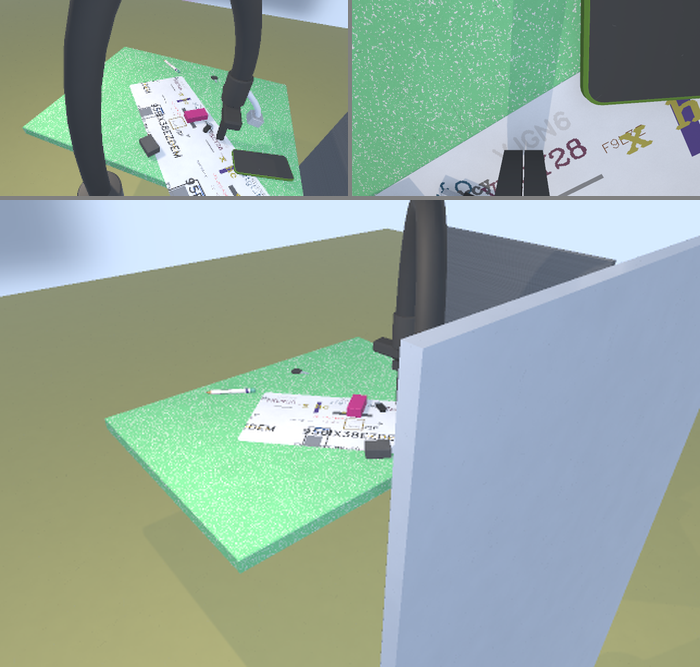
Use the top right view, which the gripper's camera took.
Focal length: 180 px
**What depth does the camera see the spot at (x=604, y=185) at? Measure in cm.**
11.0

**Find the distance between the spot at (x=491, y=86) and the camera. Measure in cm.**
9.3

**Would the spot at (x=485, y=45) be more than 4 centimeters from the camera in this shot?**
Yes

**Which one is less deep in the scene, the spot at (x=394, y=5) or the spot at (x=605, y=157)?**
spot at (x=394, y=5)

**What's the straight distance from the spot at (x=548, y=80) over to the spot at (x=604, y=185)? Measure in cm.**
7.5

**Give the 3D distance separating the spot at (x=485, y=45) and the spot at (x=394, y=5). Measure in cm.**
4.4

**How far into the scene is the spot at (x=548, y=80), counting from the camera? Measure in cm.**
9.2

